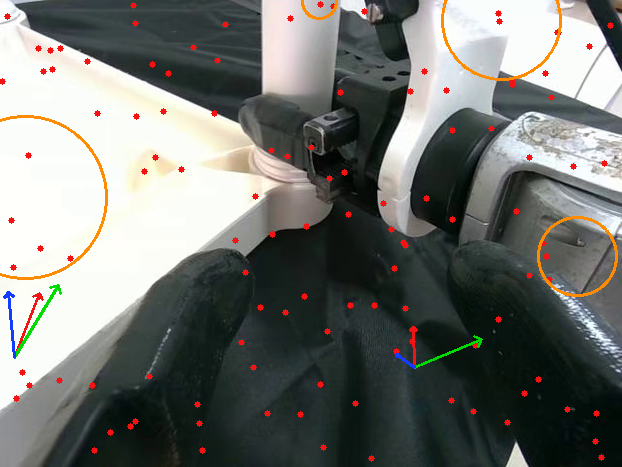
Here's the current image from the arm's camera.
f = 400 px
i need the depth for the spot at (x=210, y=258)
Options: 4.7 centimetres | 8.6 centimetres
8.6 centimetres

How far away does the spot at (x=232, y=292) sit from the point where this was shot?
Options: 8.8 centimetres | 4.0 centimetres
8.8 centimetres

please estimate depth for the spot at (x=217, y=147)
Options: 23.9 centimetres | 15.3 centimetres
23.9 centimetres

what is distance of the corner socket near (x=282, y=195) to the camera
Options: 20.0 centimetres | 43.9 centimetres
20.0 centimetres

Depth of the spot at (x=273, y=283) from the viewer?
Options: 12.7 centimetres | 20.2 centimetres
20.2 centimetres

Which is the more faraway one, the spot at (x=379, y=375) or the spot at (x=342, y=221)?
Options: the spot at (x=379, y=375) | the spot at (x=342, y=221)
the spot at (x=342, y=221)

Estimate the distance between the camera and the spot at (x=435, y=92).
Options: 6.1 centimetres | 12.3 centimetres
12.3 centimetres

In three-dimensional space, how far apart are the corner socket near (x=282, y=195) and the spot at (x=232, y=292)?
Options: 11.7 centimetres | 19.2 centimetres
11.7 centimetres

